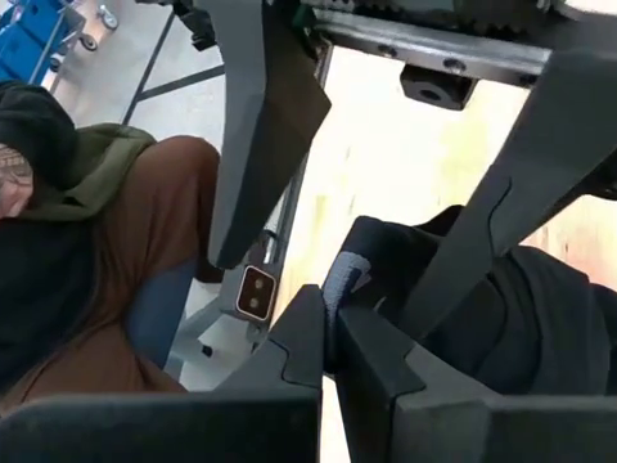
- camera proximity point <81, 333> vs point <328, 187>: Point <328, 187>
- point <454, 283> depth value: 101 mm
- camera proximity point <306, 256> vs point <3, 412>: Point <306, 256>
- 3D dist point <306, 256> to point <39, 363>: 614 mm
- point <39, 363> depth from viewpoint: 723 mm
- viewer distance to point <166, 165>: 830 mm
